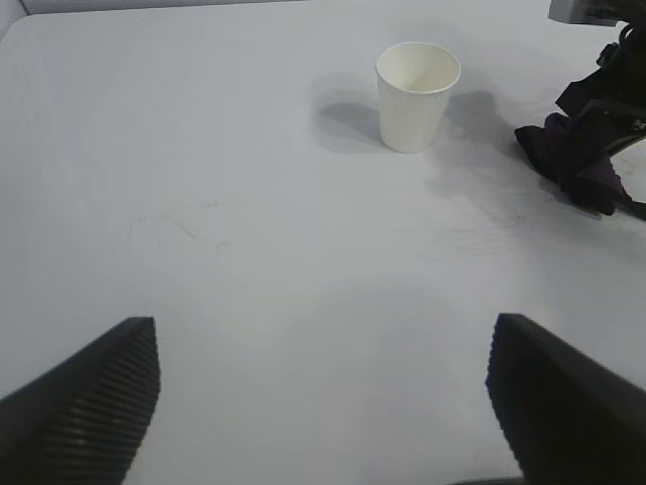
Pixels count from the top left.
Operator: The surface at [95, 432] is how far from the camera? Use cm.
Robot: I'd say 9.3 cm.
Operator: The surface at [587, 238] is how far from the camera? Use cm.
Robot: I'd say 44.5 cm.
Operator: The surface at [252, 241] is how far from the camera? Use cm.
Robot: I'd say 44.8 cm.
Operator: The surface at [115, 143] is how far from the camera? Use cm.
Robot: I'd say 51.9 cm.
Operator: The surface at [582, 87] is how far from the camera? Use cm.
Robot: I'd say 42.1 cm.
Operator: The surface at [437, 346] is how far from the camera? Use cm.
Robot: I'd say 39.1 cm.
